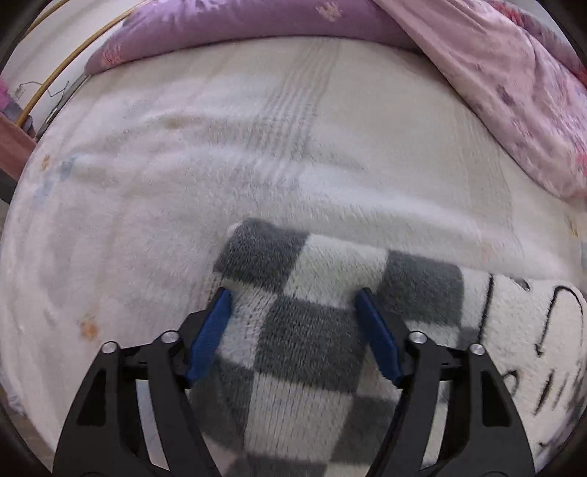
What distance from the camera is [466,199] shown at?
0.488ft

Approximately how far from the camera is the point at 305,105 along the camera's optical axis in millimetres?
184

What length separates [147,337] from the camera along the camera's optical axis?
0.421ft

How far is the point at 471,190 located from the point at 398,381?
0.17 metres

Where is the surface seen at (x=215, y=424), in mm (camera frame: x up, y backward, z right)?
(-123, -104, -53)

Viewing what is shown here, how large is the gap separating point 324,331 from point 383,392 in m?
0.06

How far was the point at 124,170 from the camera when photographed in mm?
177

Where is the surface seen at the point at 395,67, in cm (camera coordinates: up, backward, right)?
(21.3, -20.5, 12.7)

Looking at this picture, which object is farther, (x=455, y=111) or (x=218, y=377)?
(x=455, y=111)

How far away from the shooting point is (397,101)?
184 millimetres

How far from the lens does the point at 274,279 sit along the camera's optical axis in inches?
5.25

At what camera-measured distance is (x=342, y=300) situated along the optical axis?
0.13m

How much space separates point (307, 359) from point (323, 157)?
0.14m

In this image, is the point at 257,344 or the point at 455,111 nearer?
the point at 257,344

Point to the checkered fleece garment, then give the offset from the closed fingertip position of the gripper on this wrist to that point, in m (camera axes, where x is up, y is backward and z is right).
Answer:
[311, 329], offset (-0.018, 0.008, 0.010)

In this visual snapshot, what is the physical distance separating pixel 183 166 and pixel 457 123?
0.906 ft

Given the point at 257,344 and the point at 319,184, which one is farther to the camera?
the point at 319,184

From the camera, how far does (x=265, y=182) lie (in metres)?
0.16

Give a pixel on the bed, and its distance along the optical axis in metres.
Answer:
(257, 146), 0.171 metres
